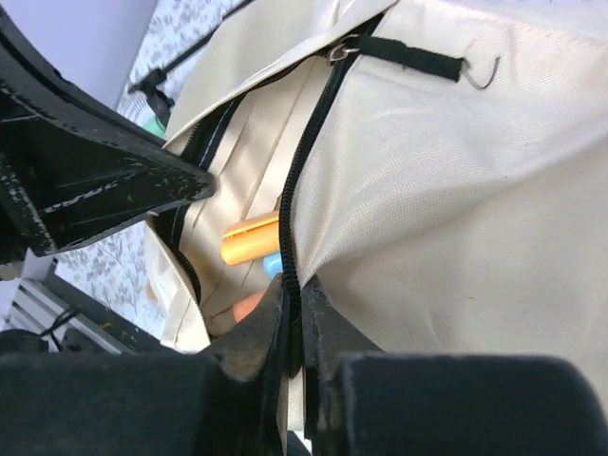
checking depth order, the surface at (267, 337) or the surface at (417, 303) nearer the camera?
the surface at (267, 337)
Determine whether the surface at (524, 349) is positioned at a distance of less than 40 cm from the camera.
yes
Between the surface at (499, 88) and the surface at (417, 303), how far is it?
10.4 cm
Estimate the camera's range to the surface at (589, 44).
18.0 cm
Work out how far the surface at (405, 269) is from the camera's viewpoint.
18.2 cm
